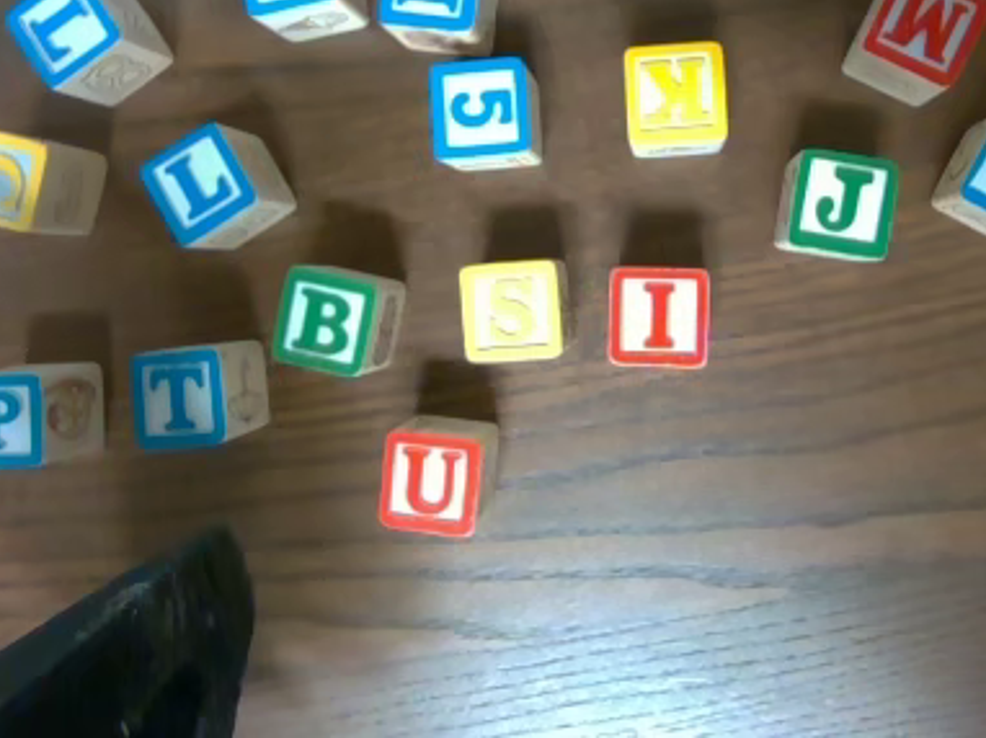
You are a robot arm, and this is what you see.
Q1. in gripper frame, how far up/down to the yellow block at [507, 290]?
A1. down: 4.2 cm

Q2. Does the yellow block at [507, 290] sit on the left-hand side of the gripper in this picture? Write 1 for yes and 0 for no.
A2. 1

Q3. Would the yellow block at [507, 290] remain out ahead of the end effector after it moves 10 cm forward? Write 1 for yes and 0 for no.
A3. 1

